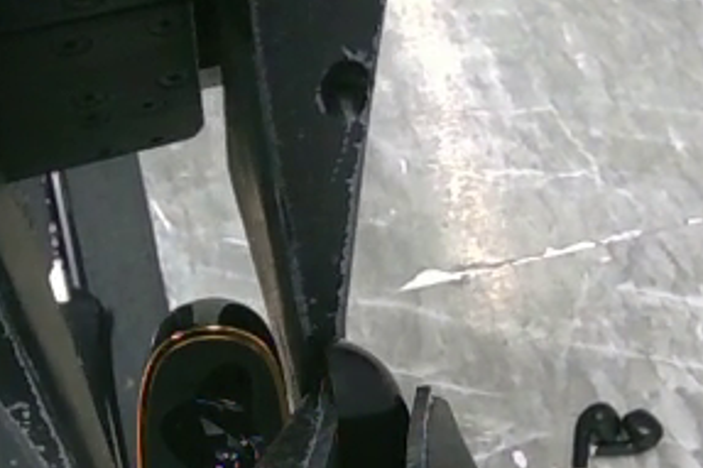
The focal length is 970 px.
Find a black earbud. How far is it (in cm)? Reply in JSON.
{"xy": [606, 434], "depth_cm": 41.1}
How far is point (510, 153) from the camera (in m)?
0.439
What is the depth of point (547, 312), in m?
0.427
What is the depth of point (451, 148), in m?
0.438
